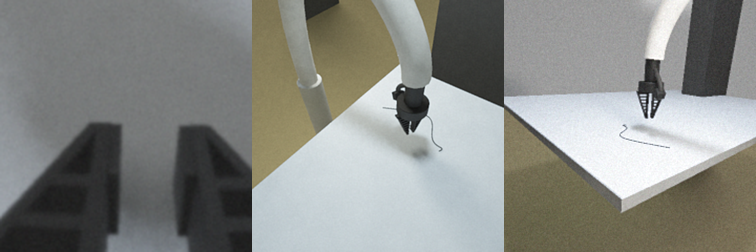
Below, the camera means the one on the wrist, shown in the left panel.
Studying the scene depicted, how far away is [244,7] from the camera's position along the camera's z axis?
4.74 inches

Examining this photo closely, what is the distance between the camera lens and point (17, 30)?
0.417 ft

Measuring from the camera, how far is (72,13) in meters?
0.12

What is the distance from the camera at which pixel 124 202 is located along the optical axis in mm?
163
